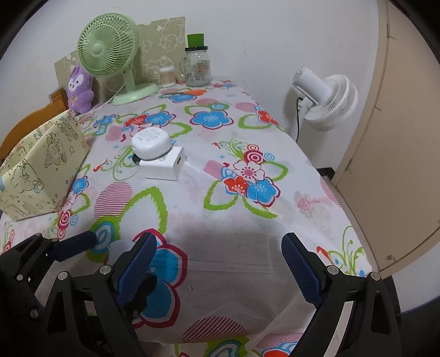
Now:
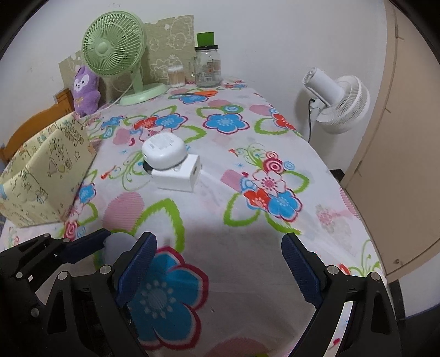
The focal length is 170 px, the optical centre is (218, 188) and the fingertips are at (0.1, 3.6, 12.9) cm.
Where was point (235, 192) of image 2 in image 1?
[215, 180]
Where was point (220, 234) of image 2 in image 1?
[200, 217]
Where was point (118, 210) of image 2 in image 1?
[108, 198]
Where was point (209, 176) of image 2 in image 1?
[193, 166]
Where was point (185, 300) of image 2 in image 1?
[165, 278]
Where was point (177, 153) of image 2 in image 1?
[163, 145]
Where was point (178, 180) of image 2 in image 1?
[163, 170]
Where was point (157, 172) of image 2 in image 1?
[144, 162]
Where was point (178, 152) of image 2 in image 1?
[164, 144]
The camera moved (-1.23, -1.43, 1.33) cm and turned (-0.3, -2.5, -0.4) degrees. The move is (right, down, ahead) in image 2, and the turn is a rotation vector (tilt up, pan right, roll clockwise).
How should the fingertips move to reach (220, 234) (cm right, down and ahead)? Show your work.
Same point in image 1: (200, 217)
Lens distortion: small
With the camera's turn undone = (200, 217) rotated by (0.3, 2.5, 0.4) degrees = (207, 216)
Shift in y = 216 - 234 = -18 px
Pixels from centre = 216 - 188 = 28 px
Depth = (focal length × move down - pixels from centre × move ahead) / shift = (170 × (-1.43) - 28 × 1.33) / (-18) = (-243.1 - 37.24) / (-18) = -280.34 / (-18) = 15.6 cm
Right of the camera ≈ 0.1 cm
Down from the camera ≈ 4.4 cm
Offset = (right, down, depth) - fingertips = (0.1, 4.4, 15.6) - (0.1, 3.6, 12.9) = (0.0, 0.8, 2.7) cm
Between the fingers? no
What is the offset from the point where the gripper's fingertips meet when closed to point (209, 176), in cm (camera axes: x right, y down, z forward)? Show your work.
Same point in image 1: (193, 166)
Lens distortion: small
With the camera's turn undone = (193, 166) rotated by (0.3, 2.5, 0.4) degrees = (201, 165)
Shift in y = 165 - 176 = -11 px
Pixels from centre = 165 - 188 = -23 px
Depth = (focal length × move down - pixels from centre × move ahead) / shift = (170 × (-1.43) - (-23) × 1.33) / (-11) = (-243.1 - (-30.59)) / (-11) = -212.51 / (-11) = 19.3 cm
Right of the camera = (x - centre x) × depth / focal length = (209 - 218) × 19.3 / 170 = -1.0 cm
Down from the camera = (y - centre y) × depth / focal length = (176 - 188) × 19.3 / 170 = -1.4 cm
Offset = (right, down, depth) - fingertips = (-1.0, -1.4, 19.3) - (0.1, 3.6, 12.9) = (-1.1, -5.0, 6.4) cm
Between the fingers? no
